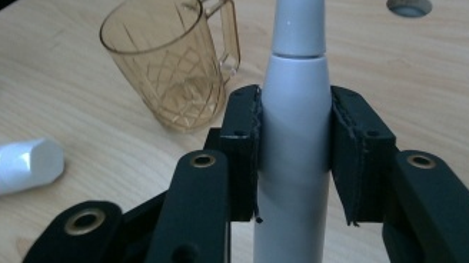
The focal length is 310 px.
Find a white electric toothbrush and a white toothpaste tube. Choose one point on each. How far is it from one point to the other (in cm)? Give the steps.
White electric toothbrush: pixel (295, 92), depth ≈ 8.5 cm
White toothpaste tube: pixel (6, 167), depth ≈ 23.8 cm
Gap in the image plane ≈ 21.6 cm
Depth gap = 23.8 - 8.5 = 15.3 cm
Total distance = √(gap in the image plane² + depth gap²) = √(21.6² + 15.3²) = 26.5 cm
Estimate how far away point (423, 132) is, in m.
0.251
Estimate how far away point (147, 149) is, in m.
0.274
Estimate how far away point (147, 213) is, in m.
0.065
